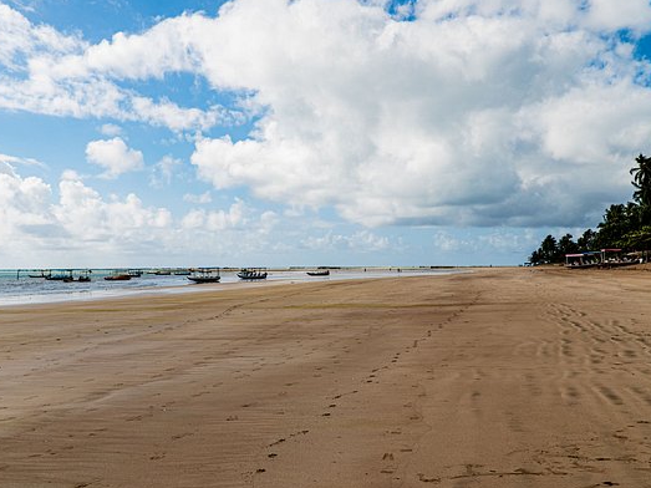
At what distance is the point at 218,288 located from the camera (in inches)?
2225

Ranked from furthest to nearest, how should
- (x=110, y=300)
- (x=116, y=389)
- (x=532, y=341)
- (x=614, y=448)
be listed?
1. (x=110, y=300)
2. (x=532, y=341)
3. (x=116, y=389)
4. (x=614, y=448)

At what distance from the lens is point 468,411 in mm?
6648

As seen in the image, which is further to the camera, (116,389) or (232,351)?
(232,351)

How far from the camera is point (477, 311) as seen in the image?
20.0 meters

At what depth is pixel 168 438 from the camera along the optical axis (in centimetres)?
590

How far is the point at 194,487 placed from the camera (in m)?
4.54

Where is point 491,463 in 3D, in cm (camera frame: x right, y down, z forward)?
(166, 221, 486)

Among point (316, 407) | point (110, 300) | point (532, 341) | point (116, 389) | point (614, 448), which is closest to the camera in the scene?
point (614, 448)

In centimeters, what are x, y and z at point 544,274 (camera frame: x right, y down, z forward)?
(3211, 454, 7108)

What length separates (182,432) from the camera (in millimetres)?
6099

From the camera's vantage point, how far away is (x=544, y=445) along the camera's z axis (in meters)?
5.34

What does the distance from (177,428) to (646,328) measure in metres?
13.0

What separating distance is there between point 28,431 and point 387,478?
4.85 m

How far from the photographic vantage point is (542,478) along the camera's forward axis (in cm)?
448

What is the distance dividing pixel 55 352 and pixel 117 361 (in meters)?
2.67

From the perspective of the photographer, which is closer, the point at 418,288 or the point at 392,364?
the point at 392,364

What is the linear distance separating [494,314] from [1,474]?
17.0 m

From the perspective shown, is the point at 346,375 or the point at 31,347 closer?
the point at 346,375

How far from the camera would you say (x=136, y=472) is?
4931mm

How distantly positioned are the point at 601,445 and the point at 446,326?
34.4 ft

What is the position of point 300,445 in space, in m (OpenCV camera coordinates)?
(-0.29, 2.32, 5.55)

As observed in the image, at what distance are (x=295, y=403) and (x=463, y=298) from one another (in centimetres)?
2247
